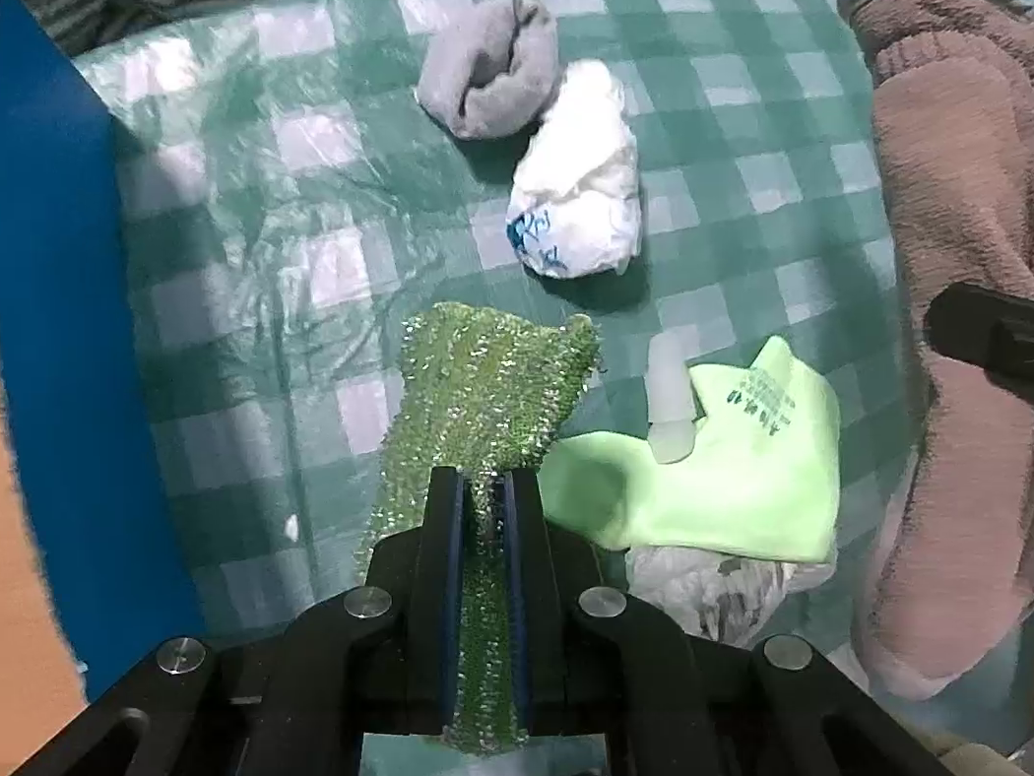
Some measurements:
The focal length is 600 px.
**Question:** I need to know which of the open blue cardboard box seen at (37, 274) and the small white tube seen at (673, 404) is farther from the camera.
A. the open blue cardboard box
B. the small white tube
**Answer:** B

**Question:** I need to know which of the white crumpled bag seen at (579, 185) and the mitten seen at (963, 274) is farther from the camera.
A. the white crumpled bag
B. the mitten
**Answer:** A

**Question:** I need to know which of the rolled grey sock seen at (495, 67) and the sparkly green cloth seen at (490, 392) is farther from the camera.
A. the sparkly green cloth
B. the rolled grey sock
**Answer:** B

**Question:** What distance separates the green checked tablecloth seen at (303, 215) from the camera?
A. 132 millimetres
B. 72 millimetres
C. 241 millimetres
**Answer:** C

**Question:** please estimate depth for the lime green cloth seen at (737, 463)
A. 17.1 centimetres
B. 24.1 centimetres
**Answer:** B

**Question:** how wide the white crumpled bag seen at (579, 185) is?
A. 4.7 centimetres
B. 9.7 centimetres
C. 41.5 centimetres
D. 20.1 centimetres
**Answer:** A

